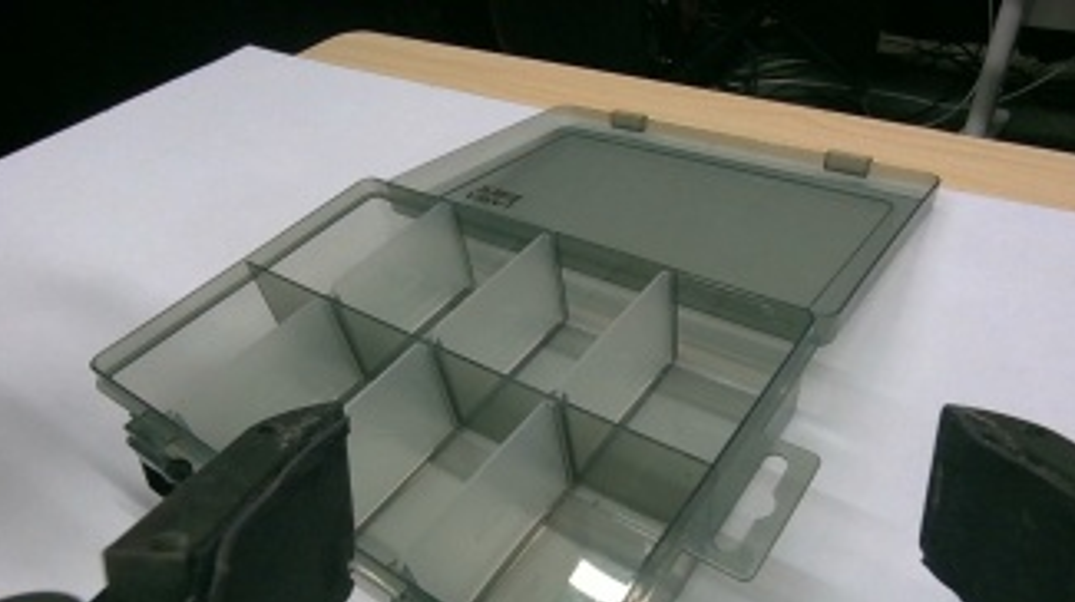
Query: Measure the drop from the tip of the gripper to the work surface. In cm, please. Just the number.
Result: 9.5
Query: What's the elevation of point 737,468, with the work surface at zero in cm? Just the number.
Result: 3.7
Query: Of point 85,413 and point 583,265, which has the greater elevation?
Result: point 583,265
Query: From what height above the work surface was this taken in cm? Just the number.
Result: 18.3
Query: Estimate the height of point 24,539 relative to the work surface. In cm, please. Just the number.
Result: 0.0
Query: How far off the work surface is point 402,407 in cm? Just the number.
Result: 2.8
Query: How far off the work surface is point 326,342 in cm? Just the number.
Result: 2.7
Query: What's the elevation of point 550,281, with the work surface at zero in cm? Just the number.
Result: 2.4
